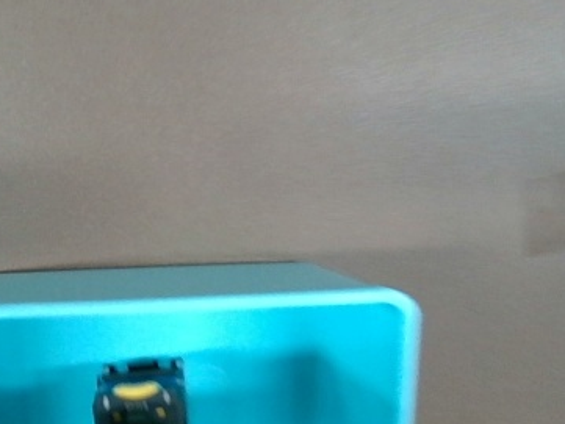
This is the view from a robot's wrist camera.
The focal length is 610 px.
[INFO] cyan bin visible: yes
